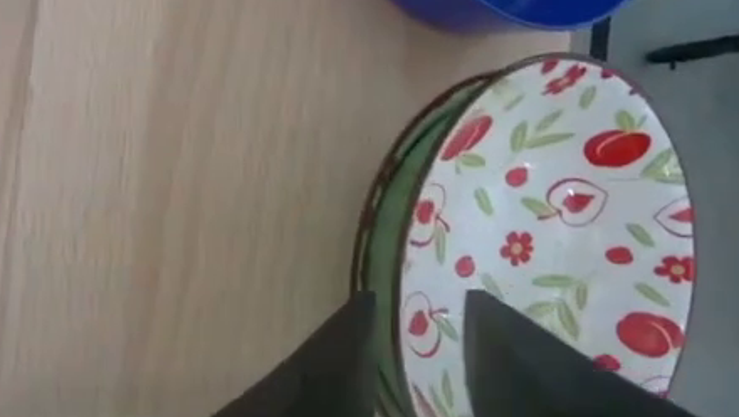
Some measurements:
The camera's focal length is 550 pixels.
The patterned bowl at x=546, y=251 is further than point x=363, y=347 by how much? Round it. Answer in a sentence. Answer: It's 10 cm deeper.
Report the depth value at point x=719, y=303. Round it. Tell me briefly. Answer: Approximately 182 cm.
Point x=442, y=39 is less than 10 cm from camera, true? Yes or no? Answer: No.
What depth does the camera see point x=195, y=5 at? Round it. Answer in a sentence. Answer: It's about 17 cm away.
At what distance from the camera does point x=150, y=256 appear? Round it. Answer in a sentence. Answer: That's 16 cm.
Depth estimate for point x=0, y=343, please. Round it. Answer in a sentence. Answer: I'd estimate 14 cm.
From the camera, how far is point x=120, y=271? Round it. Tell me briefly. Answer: Approximately 15 cm.
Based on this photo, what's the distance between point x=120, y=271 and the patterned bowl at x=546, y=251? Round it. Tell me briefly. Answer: Approximately 13 cm.
